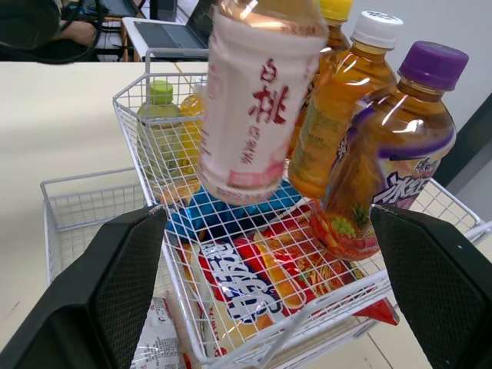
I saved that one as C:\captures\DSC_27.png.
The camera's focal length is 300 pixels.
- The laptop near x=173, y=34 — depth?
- 112.4 centimeters
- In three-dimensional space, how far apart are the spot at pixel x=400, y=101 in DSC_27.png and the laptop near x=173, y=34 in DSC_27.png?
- 115.0 centimeters
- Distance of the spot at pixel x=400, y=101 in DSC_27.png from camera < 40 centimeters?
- Yep
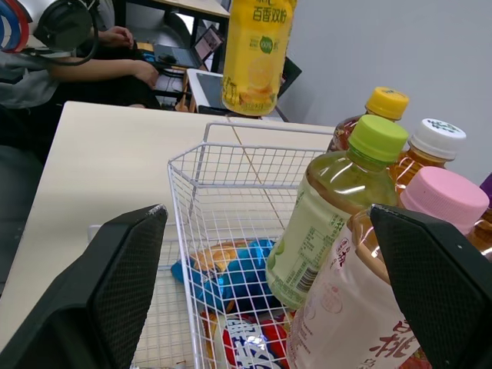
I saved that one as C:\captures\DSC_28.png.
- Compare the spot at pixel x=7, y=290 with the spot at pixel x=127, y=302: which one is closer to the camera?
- The spot at pixel x=127, y=302
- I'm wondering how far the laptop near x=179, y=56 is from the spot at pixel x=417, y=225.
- 168.3 centimeters
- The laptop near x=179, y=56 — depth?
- 155.5 centimeters
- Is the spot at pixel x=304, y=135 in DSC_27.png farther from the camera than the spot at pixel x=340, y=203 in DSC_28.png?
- Yep
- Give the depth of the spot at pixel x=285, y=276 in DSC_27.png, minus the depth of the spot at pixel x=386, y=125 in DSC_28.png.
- 10.2 centimeters
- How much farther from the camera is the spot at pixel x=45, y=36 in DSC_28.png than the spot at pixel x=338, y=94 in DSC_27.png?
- 7.4 centimeters
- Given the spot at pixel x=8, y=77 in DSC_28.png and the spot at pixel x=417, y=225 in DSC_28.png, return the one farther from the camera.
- The spot at pixel x=8, y=77 in DSC_28.png
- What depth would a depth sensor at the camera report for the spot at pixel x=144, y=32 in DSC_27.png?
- 109.0 centimeters
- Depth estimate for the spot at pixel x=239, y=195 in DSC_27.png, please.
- 20.4 centimeters
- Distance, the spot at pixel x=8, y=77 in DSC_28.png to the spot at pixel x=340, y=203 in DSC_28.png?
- 116.6 centimeters
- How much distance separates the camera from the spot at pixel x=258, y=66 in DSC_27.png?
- 15.1 centimeters
